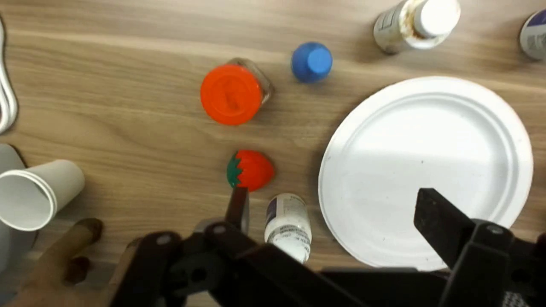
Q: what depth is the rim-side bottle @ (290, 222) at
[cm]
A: 29.3 cm.
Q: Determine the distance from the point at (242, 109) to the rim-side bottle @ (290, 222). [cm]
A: 12.3 cm.
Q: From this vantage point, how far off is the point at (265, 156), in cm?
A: 34.6 cm.
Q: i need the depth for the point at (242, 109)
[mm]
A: 224 mm.
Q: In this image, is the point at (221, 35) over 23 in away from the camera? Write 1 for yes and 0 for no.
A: 0
